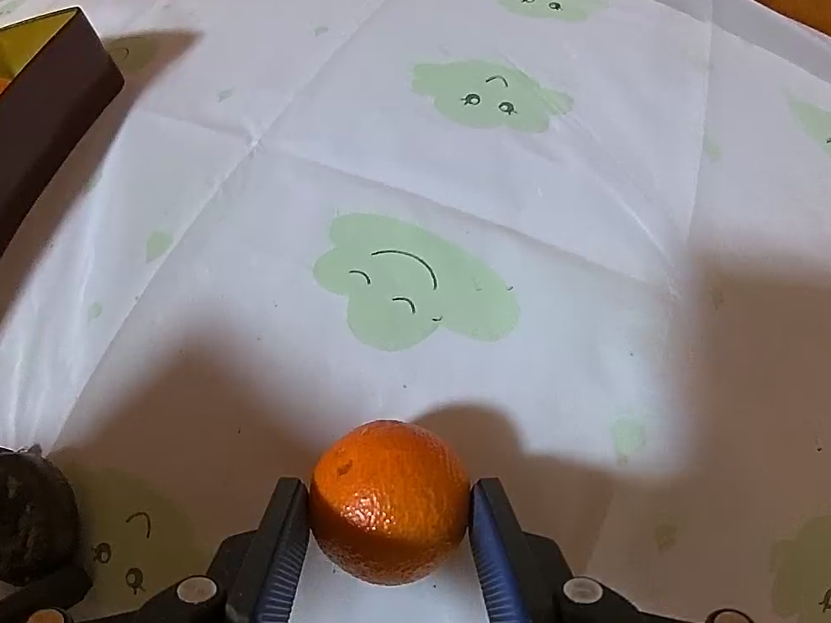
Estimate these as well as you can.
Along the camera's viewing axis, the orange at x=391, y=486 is 0.11 meters out.
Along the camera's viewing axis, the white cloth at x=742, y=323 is 0.15 meters out.
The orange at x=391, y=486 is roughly 0.04 meters across.
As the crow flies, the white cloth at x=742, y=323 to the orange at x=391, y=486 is 0.13 meters.
